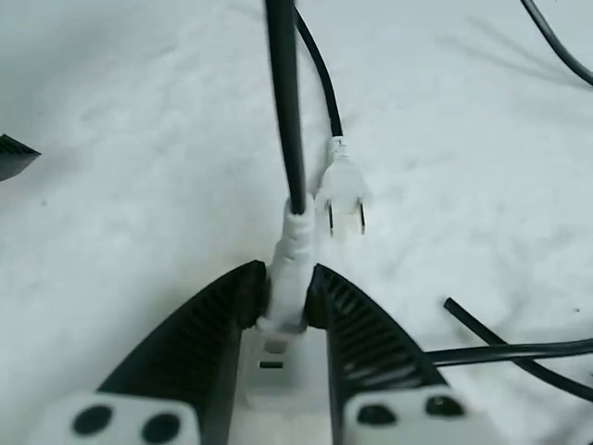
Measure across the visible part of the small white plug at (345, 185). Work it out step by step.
True size ≈ 1.9 cm
Endpoints: (321, 185), (366, 185)
Size in the image = 366 − 321 = 45 px
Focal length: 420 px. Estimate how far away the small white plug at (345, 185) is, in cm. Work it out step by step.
Distance = focal length × true size / size in the image = 420 × 1.9 / 45 = 17.7 cm
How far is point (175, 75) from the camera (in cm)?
22.4
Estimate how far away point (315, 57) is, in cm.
22.9
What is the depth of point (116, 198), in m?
0.18
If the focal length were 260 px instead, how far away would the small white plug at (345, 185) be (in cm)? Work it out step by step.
Distance = focal length × true size / size in the image = 260 × 1.9 / 45 = 11.0 cm
